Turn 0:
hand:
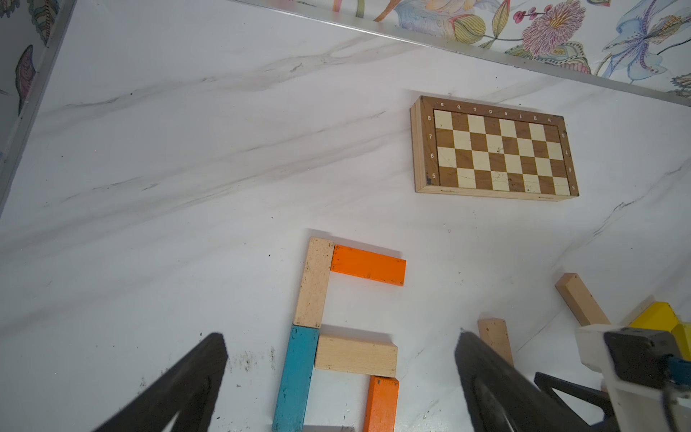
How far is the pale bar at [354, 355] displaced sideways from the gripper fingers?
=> 1.4 centimetres to the right.
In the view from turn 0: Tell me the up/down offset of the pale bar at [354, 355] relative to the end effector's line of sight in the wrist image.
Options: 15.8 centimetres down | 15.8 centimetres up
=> 15.8 centimetres down
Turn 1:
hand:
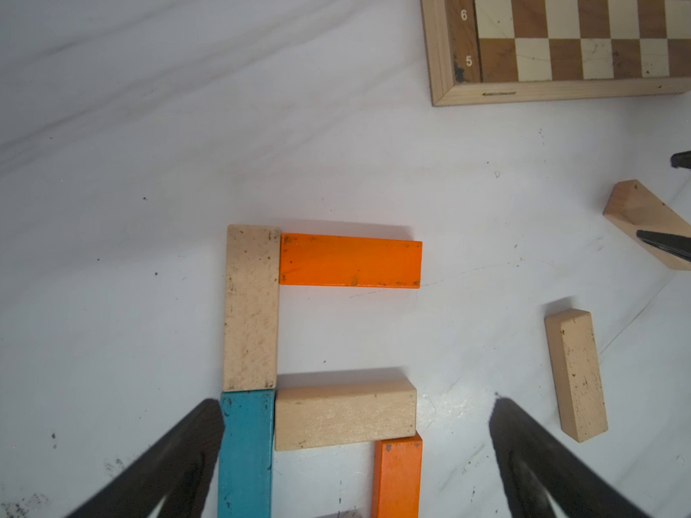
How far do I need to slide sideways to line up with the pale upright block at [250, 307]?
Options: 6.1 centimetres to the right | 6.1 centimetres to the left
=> 6.1 centimetres to the left
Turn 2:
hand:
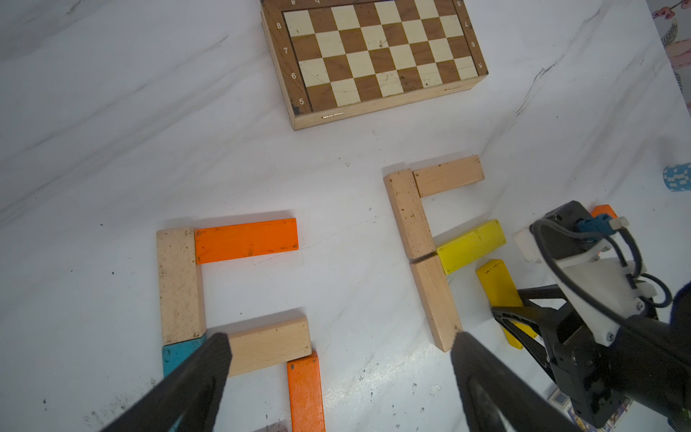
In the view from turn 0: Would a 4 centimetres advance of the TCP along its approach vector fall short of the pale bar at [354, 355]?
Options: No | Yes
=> Yes
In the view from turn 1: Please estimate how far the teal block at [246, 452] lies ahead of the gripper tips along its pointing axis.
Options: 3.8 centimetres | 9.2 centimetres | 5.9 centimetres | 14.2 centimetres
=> 3.8 centimetres
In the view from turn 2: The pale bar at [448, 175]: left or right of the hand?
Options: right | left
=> right
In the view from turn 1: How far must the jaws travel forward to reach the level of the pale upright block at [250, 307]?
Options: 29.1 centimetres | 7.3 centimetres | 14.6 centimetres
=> 7.3 centimetres
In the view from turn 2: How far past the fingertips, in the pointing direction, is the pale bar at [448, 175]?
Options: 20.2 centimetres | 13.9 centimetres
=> 20.2 centimetres
